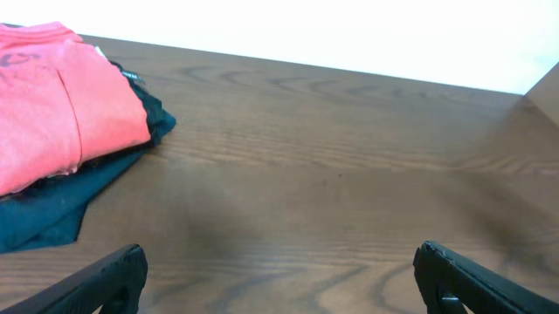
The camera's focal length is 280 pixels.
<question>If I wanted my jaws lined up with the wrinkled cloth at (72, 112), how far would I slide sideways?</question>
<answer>Left by 21.3 cm</answer>
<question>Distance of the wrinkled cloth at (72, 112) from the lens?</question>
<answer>About 28.6 cm</answer>
